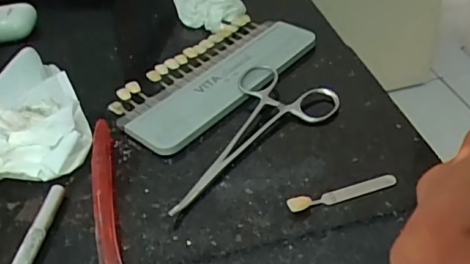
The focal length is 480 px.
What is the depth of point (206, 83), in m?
0.316
